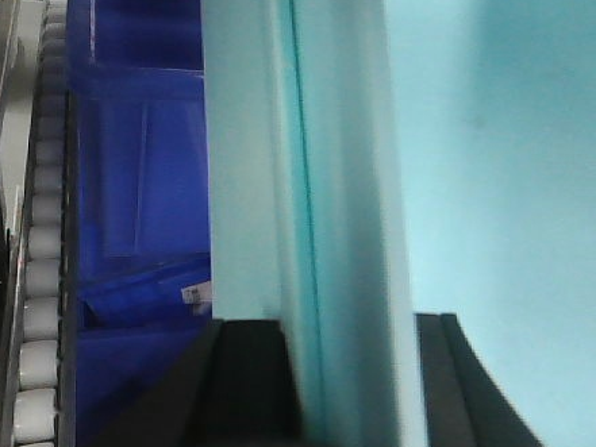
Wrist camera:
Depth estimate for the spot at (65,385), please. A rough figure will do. 46 centimeters
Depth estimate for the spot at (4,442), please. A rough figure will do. 43 centimeters
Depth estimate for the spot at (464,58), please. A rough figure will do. 22 centimeters
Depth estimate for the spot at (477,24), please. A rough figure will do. 23 centimeters
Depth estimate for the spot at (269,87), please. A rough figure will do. 12 centimeters
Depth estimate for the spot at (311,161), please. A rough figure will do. 11 centimeters
